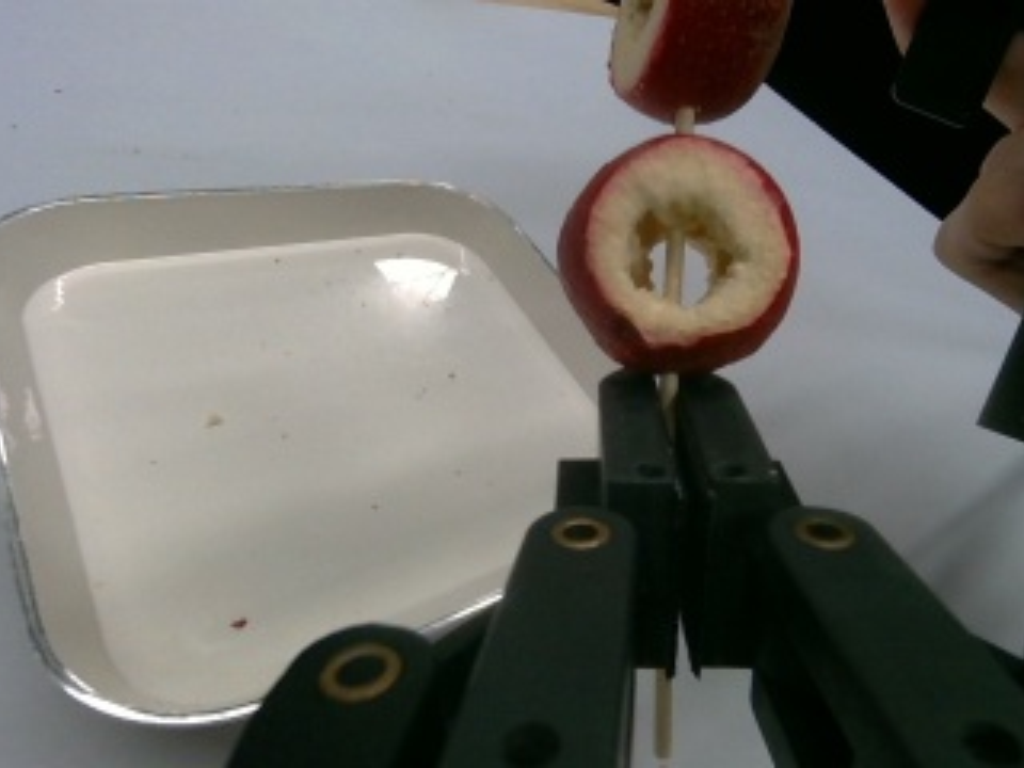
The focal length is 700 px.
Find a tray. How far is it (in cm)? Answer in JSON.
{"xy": [289, 366], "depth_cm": 19.0}
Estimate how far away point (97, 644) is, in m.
0.129
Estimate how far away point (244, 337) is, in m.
0.192
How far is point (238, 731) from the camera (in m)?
0.130
